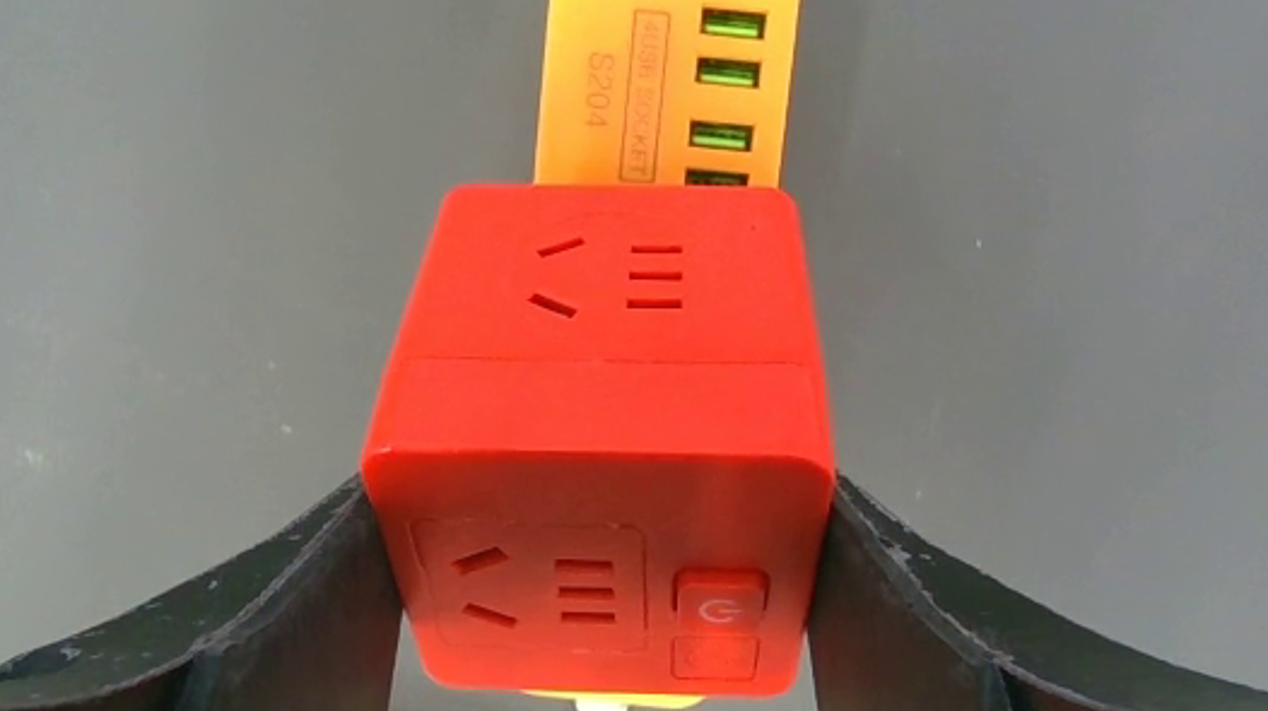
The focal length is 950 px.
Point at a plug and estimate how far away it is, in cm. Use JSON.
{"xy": [596, 466], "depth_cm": 11.2}
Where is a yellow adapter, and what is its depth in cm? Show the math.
Position in the image: (671, 32)
Endpoints: (546, 54), (789, 74)
Size in the image = sqrt((789 - 546)^2 + (74 - 54)^2) = 244 px
Physical size: about 4.7 cm
Distance from the camera = focal length * physical size / size in the image = 950 * 4.7 / 244 = 18.3 cm
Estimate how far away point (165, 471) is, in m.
0.225
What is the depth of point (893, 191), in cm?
21.6
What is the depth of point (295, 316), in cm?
22.0
